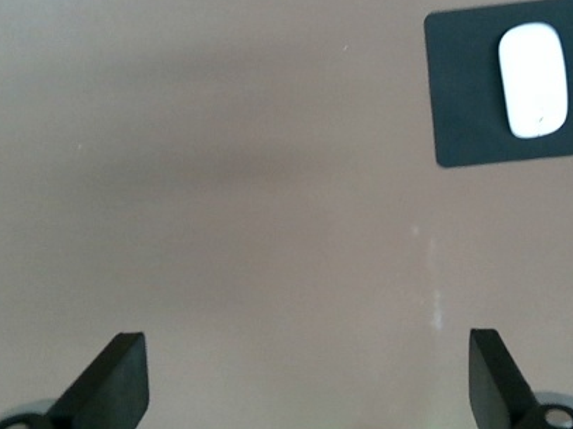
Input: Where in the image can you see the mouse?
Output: (534, 79)
